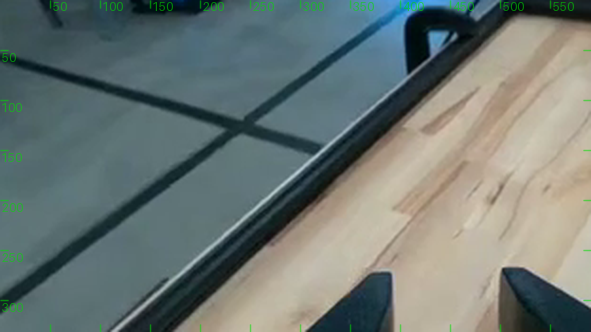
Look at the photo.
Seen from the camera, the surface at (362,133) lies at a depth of 2.0 ft.
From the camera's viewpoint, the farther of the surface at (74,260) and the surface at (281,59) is the surface at (281,59).
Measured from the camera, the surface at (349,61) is 8.9 ft away.
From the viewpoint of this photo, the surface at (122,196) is 7.3 ft away.
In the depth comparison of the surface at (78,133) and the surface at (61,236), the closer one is the surface at (61,236).
